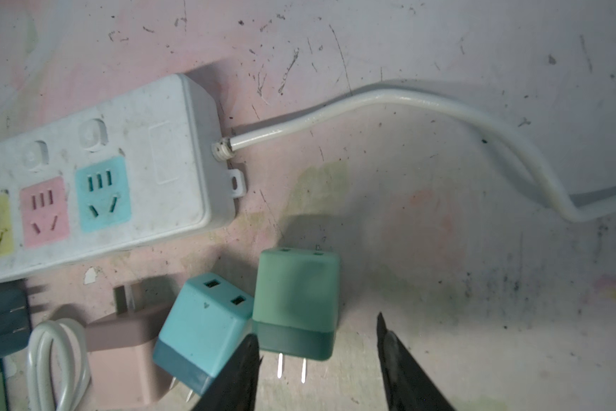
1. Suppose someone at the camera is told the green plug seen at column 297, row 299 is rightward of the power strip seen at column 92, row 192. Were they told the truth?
Yes.
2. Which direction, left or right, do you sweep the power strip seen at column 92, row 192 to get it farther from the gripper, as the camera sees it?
Left.
